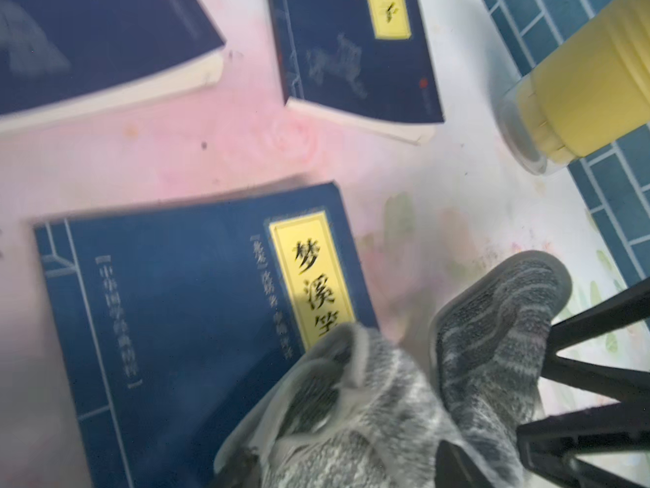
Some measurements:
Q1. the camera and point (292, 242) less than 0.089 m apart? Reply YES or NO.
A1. NO

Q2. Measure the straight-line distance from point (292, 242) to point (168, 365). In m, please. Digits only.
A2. 0.073

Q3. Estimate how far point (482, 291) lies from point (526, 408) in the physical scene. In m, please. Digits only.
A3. 0.058

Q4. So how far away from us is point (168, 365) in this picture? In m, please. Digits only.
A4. 0.128

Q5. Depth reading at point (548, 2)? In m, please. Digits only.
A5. 0.472

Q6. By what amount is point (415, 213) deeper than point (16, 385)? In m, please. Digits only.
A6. 0.130

